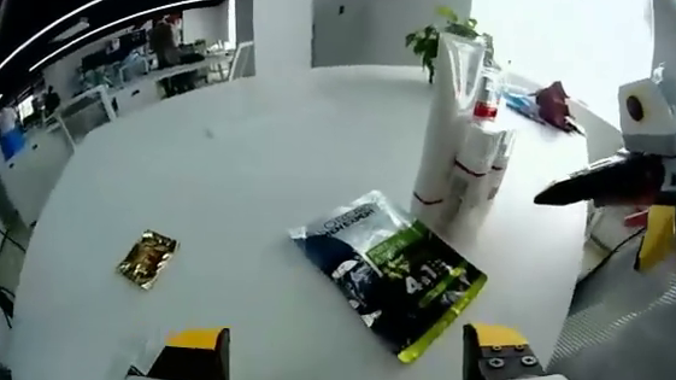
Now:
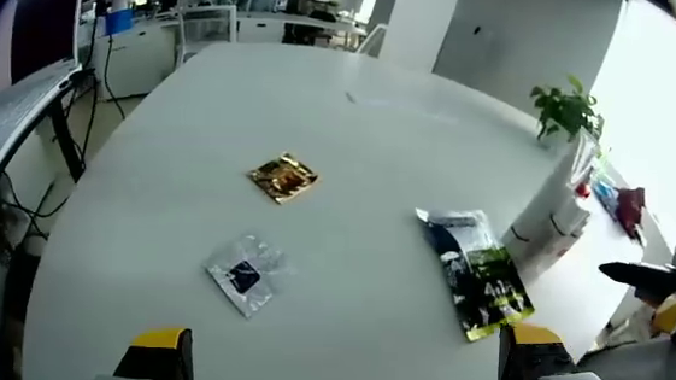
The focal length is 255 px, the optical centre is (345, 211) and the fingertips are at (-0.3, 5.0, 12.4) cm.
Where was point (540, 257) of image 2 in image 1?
[467, 212]
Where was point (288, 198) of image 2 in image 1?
[153, 280]
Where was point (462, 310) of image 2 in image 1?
[380, 331]
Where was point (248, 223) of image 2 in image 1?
[126, 324]
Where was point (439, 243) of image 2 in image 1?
[327, 258]
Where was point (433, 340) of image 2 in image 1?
out of view
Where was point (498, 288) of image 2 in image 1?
[425, 277]
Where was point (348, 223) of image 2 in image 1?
[216, 282]
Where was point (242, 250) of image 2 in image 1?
[128, 355]
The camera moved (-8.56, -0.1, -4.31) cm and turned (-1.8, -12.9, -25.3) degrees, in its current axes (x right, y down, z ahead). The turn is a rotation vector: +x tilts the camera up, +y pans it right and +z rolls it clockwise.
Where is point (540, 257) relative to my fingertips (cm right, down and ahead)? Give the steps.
In image 1: (467, 212)
Lens distortion: too large to triangulate
Estimated depth ≈ 23.7 cm
Right of the camera ≈ 23.5 cm
Down from the camera ≈ 5.6 cm
From the fingertips = (right, down, depth) - fingertips = (23.5, 5.6, 23.7) - (-0.3, 5.0, 12.4) = (23.8, 0.6, 11.3) cm
Would the fingertips close on that exact spot? no
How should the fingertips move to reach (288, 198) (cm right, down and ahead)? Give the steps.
In image 1: (153, 280)
Lens distortion: too large to triangulate
Estimated depth ≈ 26.6 cm
Right of the camera = (x - centre x) · depth / focal length = (288 - 345) · 26.6 / 255 = -5.9 cm
Down from the camera = (y - centre y) · depth / focal length = (198 - 211) · 26.6 / 255 = -1.4 cm
From the fingertips = (right, down, depth) - fingertips = (-5.9, -1.4, 26.6) - (-0.3, 5.0, 12.4) = (-5.6, -6.4, 14.2) cm
Would the fingertips close on that exact spot? no
